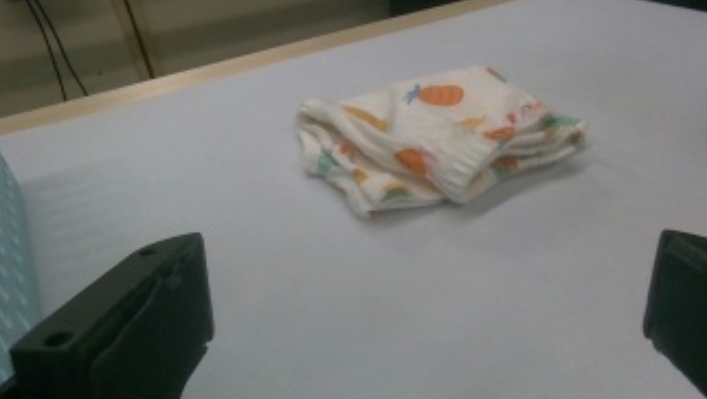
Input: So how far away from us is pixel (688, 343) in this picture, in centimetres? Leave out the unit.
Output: 7.7
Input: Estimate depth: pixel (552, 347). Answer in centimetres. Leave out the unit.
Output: 17.7
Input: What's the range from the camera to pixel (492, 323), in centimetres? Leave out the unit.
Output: 18.8
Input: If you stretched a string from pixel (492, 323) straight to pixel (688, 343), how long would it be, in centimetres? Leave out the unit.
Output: 11.4
